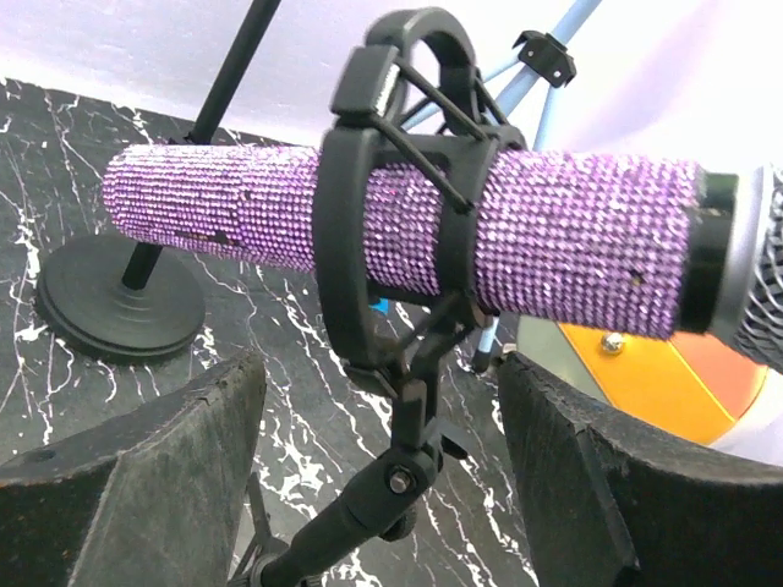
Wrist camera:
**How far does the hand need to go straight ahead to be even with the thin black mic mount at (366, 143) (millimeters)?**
7 millimeters.

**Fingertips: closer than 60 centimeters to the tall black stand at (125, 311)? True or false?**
True.

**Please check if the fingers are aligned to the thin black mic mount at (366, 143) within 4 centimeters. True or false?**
False.

